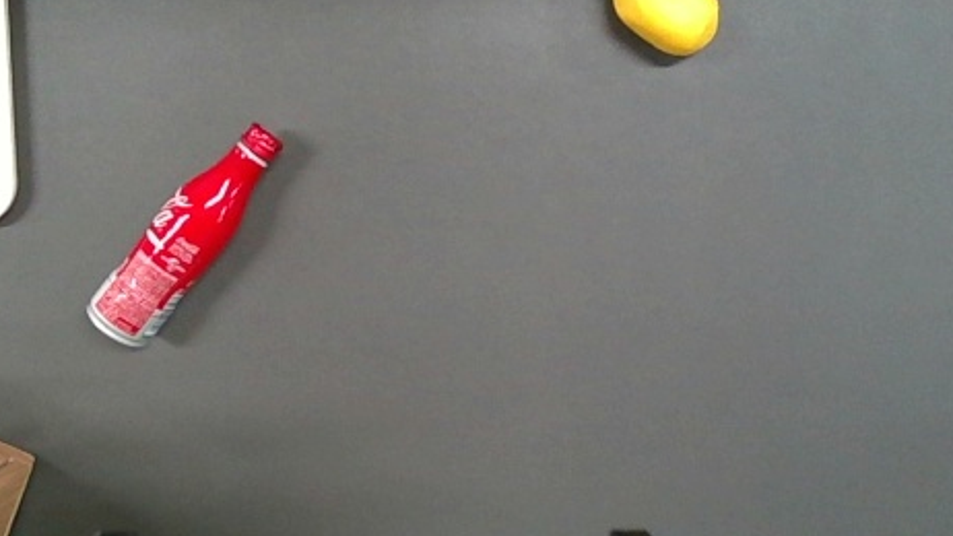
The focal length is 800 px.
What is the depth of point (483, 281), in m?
0.62
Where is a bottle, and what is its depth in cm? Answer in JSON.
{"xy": [196, 221], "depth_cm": 56.8}
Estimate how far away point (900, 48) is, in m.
0.60
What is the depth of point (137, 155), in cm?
60.9
